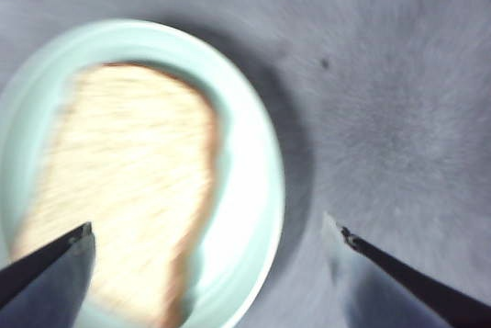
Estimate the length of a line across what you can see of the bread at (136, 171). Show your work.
Actual size ≈ 13.6 cm
Opposite edges: (92, 298), (170, 77)
Size in pixels = sqrt((170 - 92)^2 + (298 - 77)^2) = 234 px
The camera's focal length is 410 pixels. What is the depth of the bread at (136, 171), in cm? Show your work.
Distance = focal length * actual size / size in pixels = 410 * 13.6 / 234 = 23.8 cm
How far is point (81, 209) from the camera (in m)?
0.244
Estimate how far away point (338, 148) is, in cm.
21.3
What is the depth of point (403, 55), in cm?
20.2
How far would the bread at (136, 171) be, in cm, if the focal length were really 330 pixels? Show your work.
Distance = focal length * actual size / size in pixels = 330 * 13.6 / 234 = 19.2 cm
